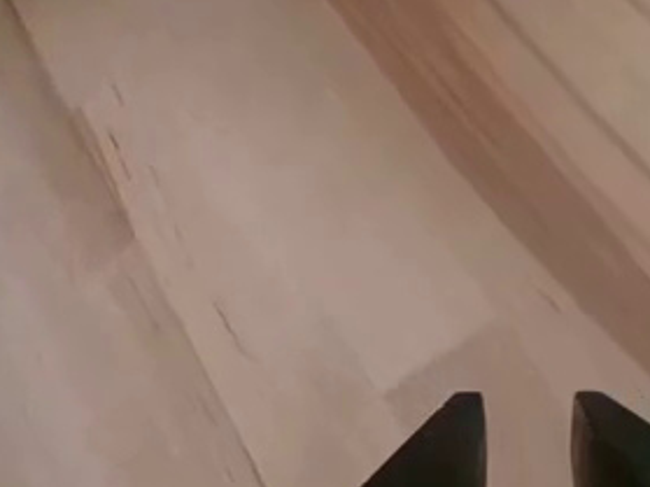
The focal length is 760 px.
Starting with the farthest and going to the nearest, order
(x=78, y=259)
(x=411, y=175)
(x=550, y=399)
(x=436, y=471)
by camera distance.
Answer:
(x=78, y=259)
(x=411, y=175)
(x=550, y=399)
(x=436, y=471)

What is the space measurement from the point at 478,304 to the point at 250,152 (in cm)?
10.7

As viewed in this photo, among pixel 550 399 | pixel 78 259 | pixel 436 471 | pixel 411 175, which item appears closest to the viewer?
pixel 436 471

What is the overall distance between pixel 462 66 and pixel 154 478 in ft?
0.588

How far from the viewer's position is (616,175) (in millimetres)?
244

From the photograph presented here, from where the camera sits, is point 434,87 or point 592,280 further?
point 434,87

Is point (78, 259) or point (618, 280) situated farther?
point (78, 259)

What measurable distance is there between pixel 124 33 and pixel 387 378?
18.9 cm

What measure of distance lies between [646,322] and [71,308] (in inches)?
7.96

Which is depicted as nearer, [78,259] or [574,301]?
[574,301]

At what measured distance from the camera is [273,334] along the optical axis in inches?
10.32

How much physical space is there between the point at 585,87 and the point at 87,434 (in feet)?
0.689

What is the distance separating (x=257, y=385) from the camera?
0.257 metres

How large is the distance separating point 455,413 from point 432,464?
1.6cm

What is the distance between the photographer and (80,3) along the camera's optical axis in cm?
35.2

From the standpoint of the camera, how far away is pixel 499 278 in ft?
0.800

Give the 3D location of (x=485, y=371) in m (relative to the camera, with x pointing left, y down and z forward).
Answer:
(-0.051, 0.041, 0.233)

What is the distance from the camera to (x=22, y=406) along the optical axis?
283 millimetres

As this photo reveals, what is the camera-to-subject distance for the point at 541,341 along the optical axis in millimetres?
231

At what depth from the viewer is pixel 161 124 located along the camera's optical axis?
31.3 centimetres

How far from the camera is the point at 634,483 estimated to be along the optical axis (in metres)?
0.074

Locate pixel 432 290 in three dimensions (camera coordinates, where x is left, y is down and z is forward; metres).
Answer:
(-0.036, 0.016, 0.250)

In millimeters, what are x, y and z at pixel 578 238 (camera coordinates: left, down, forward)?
(-84, -2, 240)
